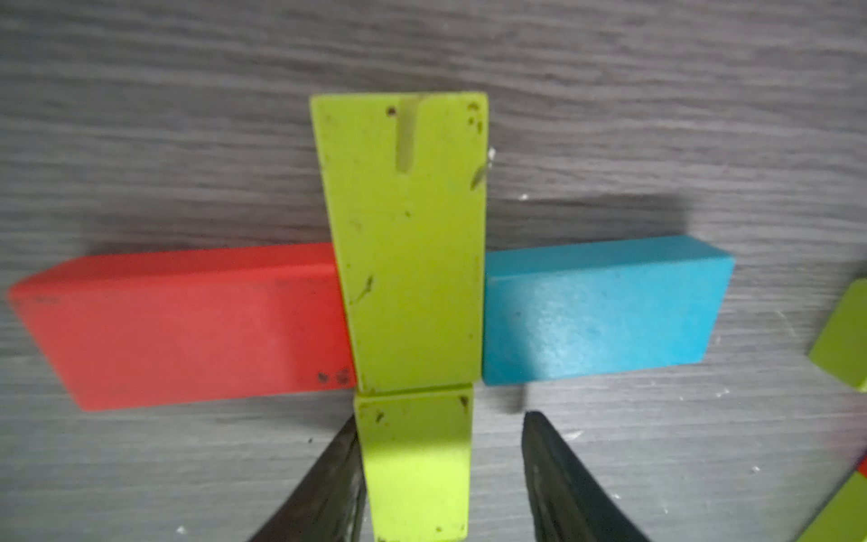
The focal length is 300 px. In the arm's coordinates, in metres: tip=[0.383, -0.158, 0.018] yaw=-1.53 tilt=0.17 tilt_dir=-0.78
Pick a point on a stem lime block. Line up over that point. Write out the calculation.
Stem lime block: pixel (417, 464)
Spot straight below the gripper: (441, 432)
Offset right in the picture ≈ -0.009 m
Offset up in the picture ≈ 0.004 m
Picture right, in the arm's axes = (cos(yaw), sin(yaw)) = (cos(-1.53), sin(-1.53)) = (0.041, -0.999)
Picture up, in the arm's axes = (-sin(yaw), cos(yaw)) = (0.999, 0.041)
Move = offset right × picture right + offset up × picture up = -0.009 × (0.041, -0.999) + 0.004 × (0.999, 0.041) = (0.004, 0.009) m
Target = tip + move = (0.383, -0.158) + (0.004, 0.009) = (0.387, -0.149) m
Length of the move = √(0.004² + 0.009²) = 0.010 m
Lined up before moving (within 0.02 m)? 0.010 < 0.02, so yes
